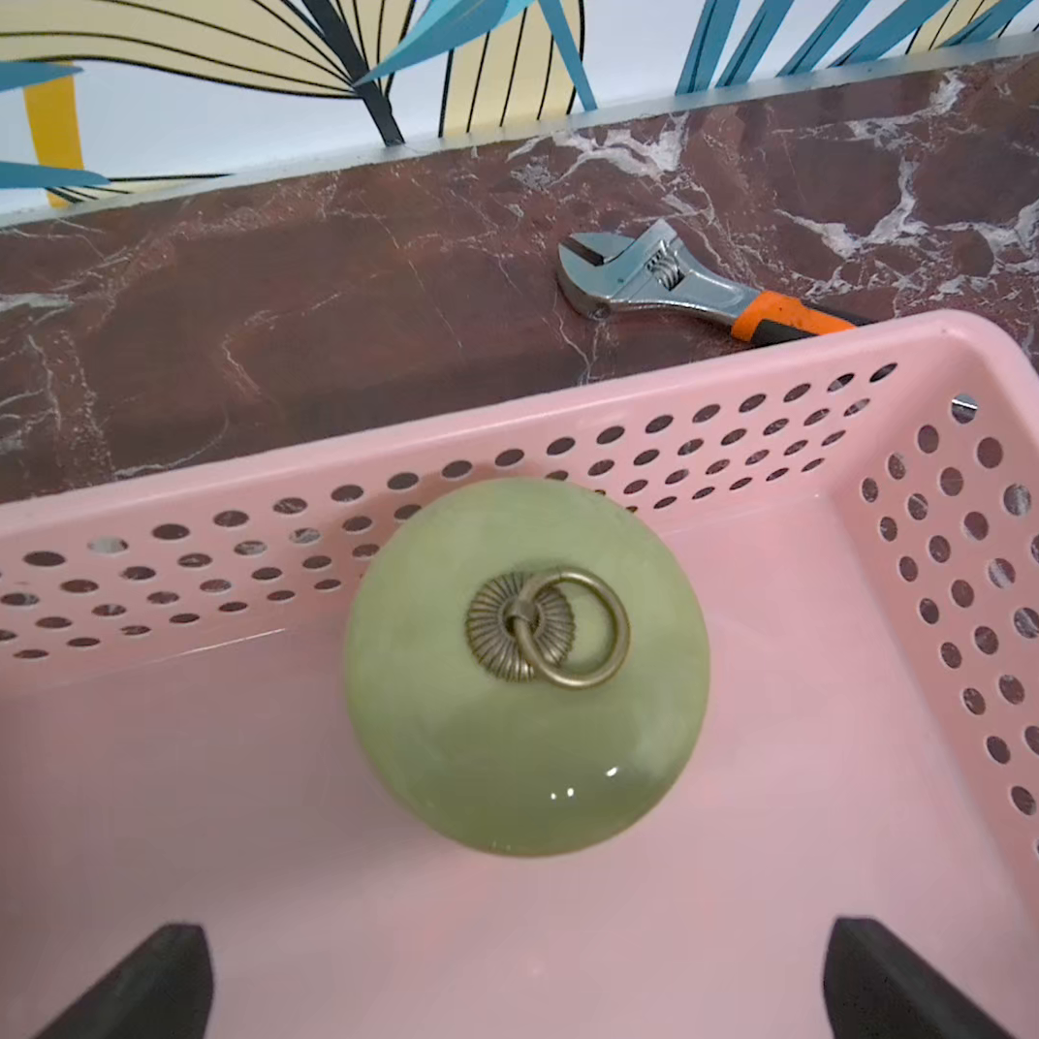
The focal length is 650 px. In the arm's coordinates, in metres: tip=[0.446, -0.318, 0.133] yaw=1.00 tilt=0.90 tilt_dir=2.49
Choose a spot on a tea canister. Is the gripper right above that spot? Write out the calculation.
Tea canister: at (494, 767)
Where the gripper would land: (479, 919)
Offset right in the image: about -0.002 m
Offset up in the image: about 0.027 m
Image right, in the arm's axes = (cos(yaw), sin(yaw)) = (cos(1.00), sin(1.00)) = (0.540, 0.841)
Image up, in the arm's axes = (-sin(yaw), cos(yaw)) = (-0.841, 0.540)
Move = offset right * image right + offset up * image up = -0.002 * (0.540, 0.841) + 0.027 * (-0.841, 0.540) = (-0.024, 0.013) m
Target = tip + move = (0.446, -0.318) + (-0.024, 0.013) = (0.422, -0.305) m
Length of the move = sqrt((-0.024)^2 + 0.013^2) = 0.027 m
Lined up (within 0.02 m)? 0.027 >= 0.02, so no
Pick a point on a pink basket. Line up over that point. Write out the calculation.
Pink basket: at (191, 563)
Where the gripper would land: (479, 919)
Offset right in the image: about -0.082 m
Offset up in the image: about 0.084 m
Image right, in the arm's axes = (cos(yaw), sin(yaw)) = (cos(1.00), sin(1.00)) = (0.540, 0.841)
Image up, in the arm's axes = (-sin(yaw), cos(yaw)) = (-0.841, 0.540)
Move = offset right * image right + offset up * image up = -0.082 * (0.540, 0.841) + 0.084 * (-0.841, 0.540) = (-0.115, -0.024) m
Target = tip + move = (0.446, -0.318) + (-0.115, -0.024) = (0.331, -0.342) m
Length of the move = sqrt((-0.115)^2 + (-0.024)^2) = 0.117 m
Lined up already (within 0.02 m)? 0.117 >= 0.02, so no
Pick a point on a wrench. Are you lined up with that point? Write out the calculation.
Wrench: at (676, 282)
Where the gripper would land: (479, 919)
Offset right in the image: about 0.081 m
Offset up in the image: about 0.235 m
Image right, in the arm's axes = (cos(yaw), sin(yaw)) = (cos(1.00), sin(1.00)) = (0.540, 0.841)
Image up, in the arm's axes = (-sin(yaw), cos(yaw)) = (-0.841, 0.540)
Move = offset right * image right + offset up * image up = 0.081 * (0.540, 0.841) + 0.235 * (-0.841, 0.540) = (-0.154, 0.195) m
Target = tip + move = (0.446, -0.318) + (-0.154, 0.195) = (0.292, -0.123) m
Length of the move = sqrt((-0.154)^2 + 0.195^2) = 0.248 m
Lined up (within 0.02 m)? 0.248 >= 0.02, so no
